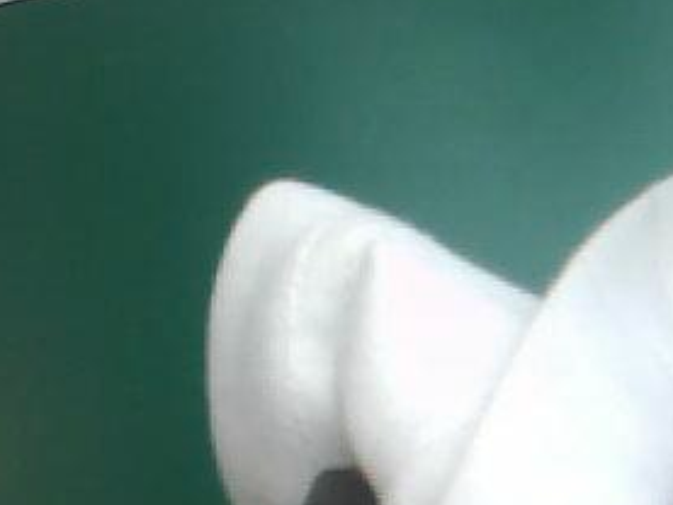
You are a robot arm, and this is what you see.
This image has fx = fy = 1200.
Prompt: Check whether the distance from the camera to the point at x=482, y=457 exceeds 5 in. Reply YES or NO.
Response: NO

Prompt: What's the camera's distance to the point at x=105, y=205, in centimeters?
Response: roughly 54.8 cm

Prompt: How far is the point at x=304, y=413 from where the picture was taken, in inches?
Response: roughly 5.0 in

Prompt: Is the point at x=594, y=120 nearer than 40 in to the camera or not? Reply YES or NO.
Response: YES

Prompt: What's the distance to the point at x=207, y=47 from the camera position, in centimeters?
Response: roughly 58.9 cm

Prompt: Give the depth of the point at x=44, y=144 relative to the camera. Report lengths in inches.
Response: roughly 22.6 in

